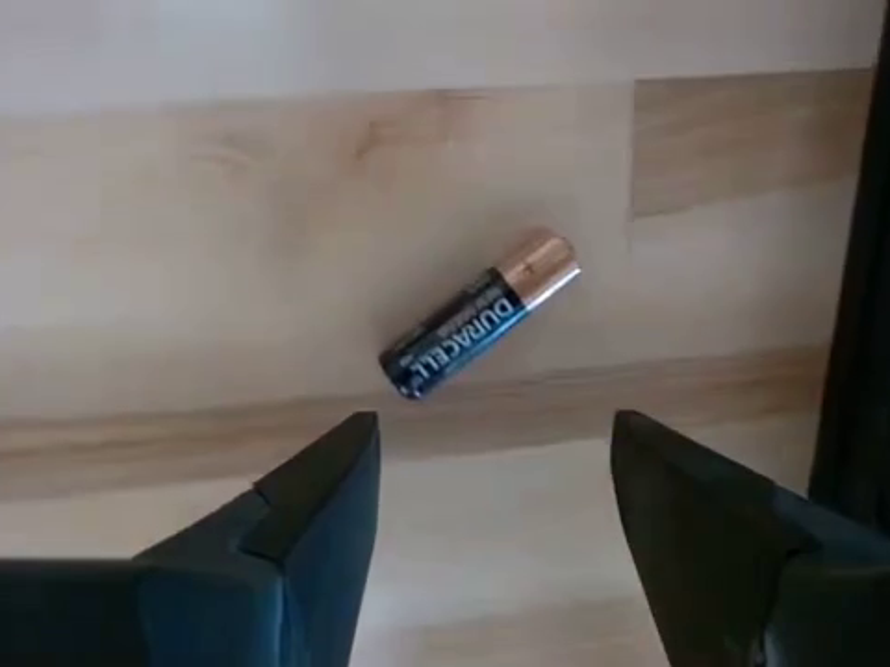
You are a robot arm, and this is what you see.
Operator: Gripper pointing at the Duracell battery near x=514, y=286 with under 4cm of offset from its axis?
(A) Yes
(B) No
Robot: A
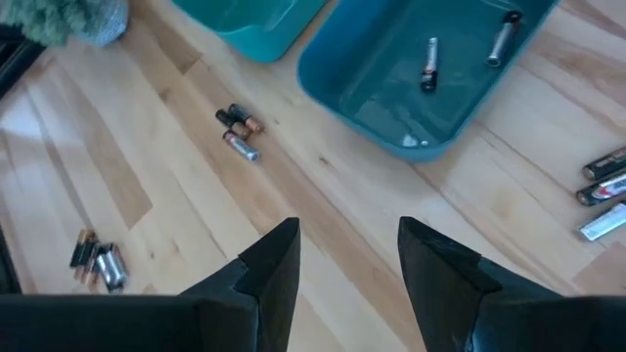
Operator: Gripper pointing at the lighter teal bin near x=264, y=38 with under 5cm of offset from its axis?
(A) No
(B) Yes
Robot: A
